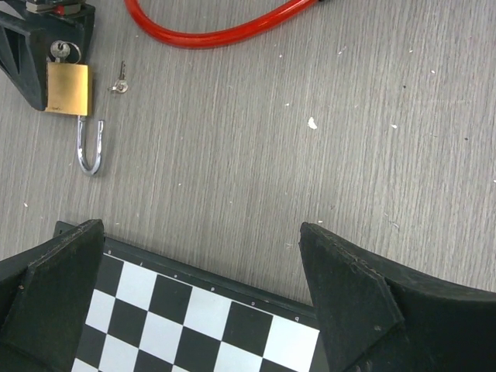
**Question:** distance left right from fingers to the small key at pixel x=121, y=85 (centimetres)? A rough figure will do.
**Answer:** Left: 9 centimeters

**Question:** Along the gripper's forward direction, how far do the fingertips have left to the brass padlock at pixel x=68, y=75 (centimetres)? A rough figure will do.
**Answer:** Approx. 23 centimeters

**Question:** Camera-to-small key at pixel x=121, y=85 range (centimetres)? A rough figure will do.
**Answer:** Approx. 35 centimeters

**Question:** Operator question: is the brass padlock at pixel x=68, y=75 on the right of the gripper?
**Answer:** No

